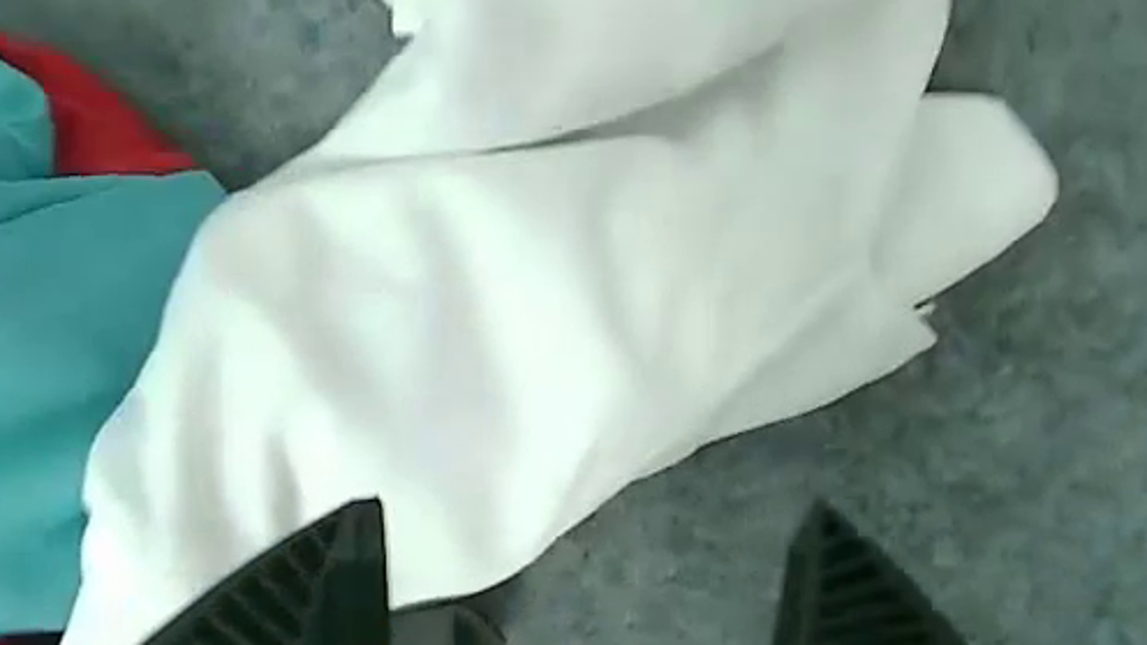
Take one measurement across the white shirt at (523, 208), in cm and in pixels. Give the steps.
Actual size ~ 18.8 cm
Endpoints: (192, 247), (1042, 148)
Size in pixels = sqrt((1042 - 192)**2 + (247 - 148)**2) = 856 px
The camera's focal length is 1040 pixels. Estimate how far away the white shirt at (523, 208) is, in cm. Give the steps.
Distance = focal length * actual size / size in pixels = 1040 * 18.8 / 856 = 22.8 cm
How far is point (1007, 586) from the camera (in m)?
0.257
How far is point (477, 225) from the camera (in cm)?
21.3
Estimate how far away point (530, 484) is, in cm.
21.8
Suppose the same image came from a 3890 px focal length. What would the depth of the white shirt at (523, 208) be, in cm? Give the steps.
Distance = focal length * actual size / size in pixels = 3890 * 18.8 / 856 = 85.4 cm
